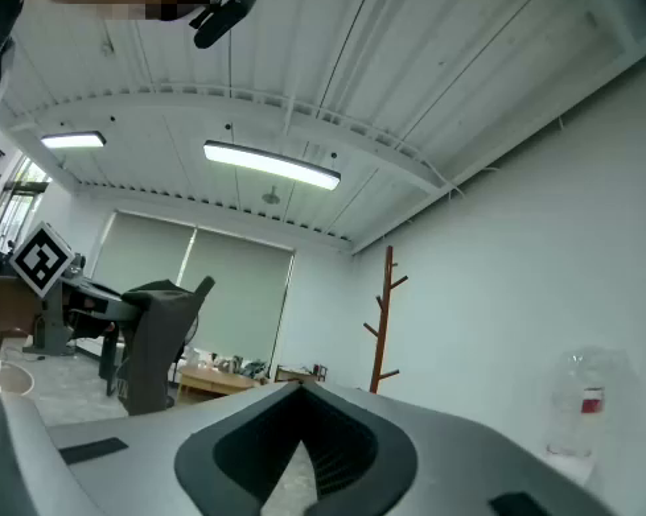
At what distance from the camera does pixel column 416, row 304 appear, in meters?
1.91
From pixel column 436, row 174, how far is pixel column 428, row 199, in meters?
0.26
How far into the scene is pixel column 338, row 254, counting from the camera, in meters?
3.48
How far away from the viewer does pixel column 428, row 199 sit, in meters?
1.95
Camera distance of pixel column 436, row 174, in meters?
1.82
